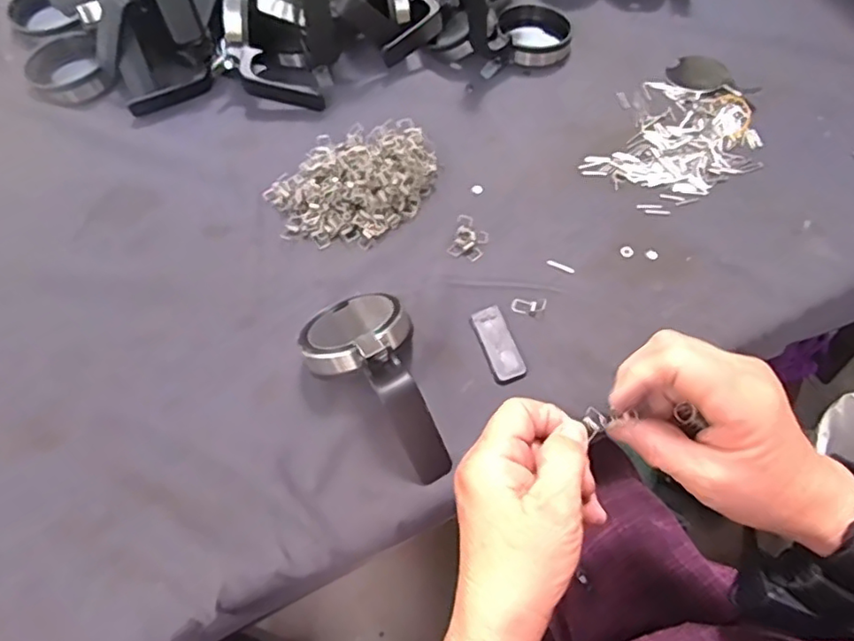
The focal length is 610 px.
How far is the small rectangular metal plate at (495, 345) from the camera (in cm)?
41.9
